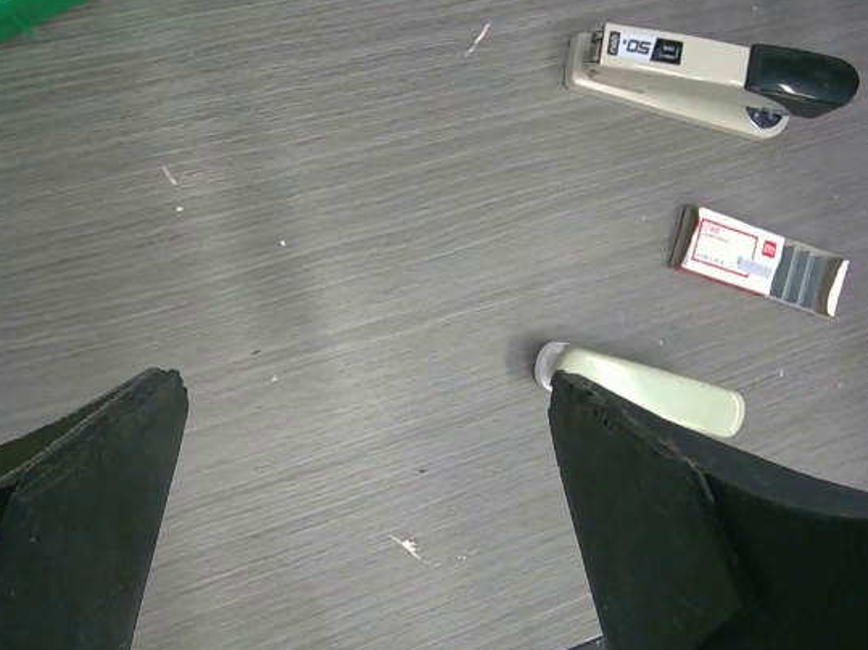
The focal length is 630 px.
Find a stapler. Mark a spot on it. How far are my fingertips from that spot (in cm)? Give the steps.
Where the fingertips would meet: at (364, 380), depth ≈ 14.9 cm
Stapler: at (733, 89), depth ≈ 34.1 cm
Forward = object depth - fingertip depth = 34.1 - 14.9 = 19.2 cm
Right of the fingertips ≈ 19.7 cm
Down from the fingertips ≈ -13.5 cm
Straight-line distance = sqrt(forward^2 + right^2 + down^2) = sqrt(19.2^2 + 19.7^2 + (-13.5)^2) = 30.6 cm
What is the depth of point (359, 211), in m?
0.346
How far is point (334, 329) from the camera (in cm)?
34.7
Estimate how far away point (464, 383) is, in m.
0.366
